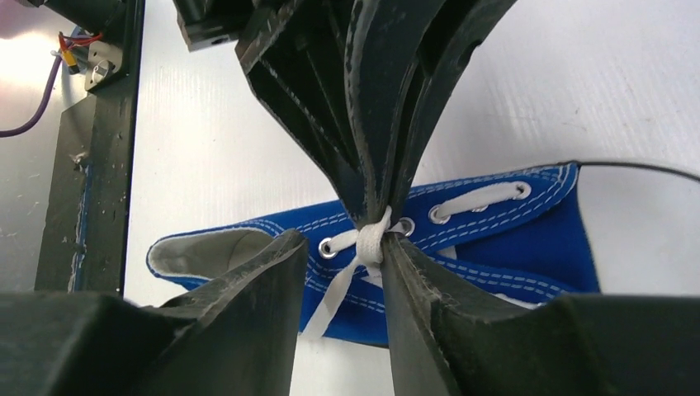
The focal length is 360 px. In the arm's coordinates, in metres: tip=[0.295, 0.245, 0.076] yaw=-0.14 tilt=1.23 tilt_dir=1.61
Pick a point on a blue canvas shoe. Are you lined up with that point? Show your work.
Blue canvas shoe: at (546, 231)
Where the gripper would land, going straight down: (392, 260)
Error right in the picture ≈ 0.077 m
Error up in the picture ≈ 0.003 m
Picture right, in the arm's axes = (cos(yaw), sin(yaw)) = (cos(-0.14), sin(-0.14)) = (0.990, -0.140)
Picture up, in the arm's axes = (-sin(yaw), cos(yaw)) = (0.140, 0.990)
Move = error right · picture right + error up · picture up = 0.077 · (0.990, -0.140) + 0.003 · (0.140, 0.990) = (0.077, -0.008) m
New position = tip + move = (0.295, 0.245) + (0.077, -0.008) = (0.372, 0.237) m
Length of the move = √(0.077² + (-0.008)²) = 0.077 m
Lined up (within 0.02 m)? 0.077 ≥ 0.02, so no
